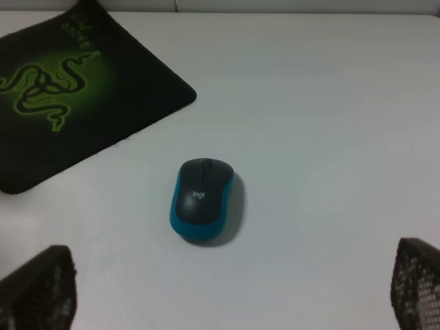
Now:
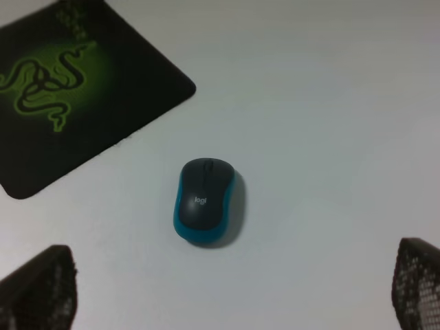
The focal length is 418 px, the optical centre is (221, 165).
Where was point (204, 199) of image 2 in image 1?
[202, 193]
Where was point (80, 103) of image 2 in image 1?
[81, 105]
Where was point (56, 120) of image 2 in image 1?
[55, 121]
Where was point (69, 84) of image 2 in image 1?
[70, 88]
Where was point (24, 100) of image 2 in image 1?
[24, 101]
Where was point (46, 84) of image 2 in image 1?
[47, 87]
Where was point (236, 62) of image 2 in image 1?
[236, 73]
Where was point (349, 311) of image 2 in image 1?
[350, 311]
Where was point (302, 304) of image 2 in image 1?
[302, 303]
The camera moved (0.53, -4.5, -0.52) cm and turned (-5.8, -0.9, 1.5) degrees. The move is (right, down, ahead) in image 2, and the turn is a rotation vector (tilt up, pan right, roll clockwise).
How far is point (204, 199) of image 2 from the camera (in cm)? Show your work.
Same point in image 1: (202, 193)
Lens distortion: small
Without the rotation = (202, 193) rotated by (5.8, 0.9, -1.5) degrees = (209, 151)
Shift in y = 151 - 199 = -48 px
Pixels from centre = 151 - 165 = -14 px
Depth = (focal length * move down - pixels from centre * move ahead) / shift = (418 * (-4.5) - (-14) * (-0.52)) / (-48) = (-1881 - 7.28) / (-48) = -1888.28 / (-48) = 39.3 cm
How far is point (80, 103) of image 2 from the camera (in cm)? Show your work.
Same point in image 1: (81, 105)
Lens distortion: small
Without the rotation = (81, 105) rotated by (5.8, 0.9, -1.5) degrees = (84, 65)
Shift in y = 65 - 103 = -38 px
Pixels from centre = 65 - 165 = -100 px
Depth = (focal length * move down - pixels from centre * move ahead) / shift = (418 * (-4.5) - (-100) * (-0.52)) / (-38) = (-1881 - 52) / (-38) = -1933 / (-38) = 50.9 cm
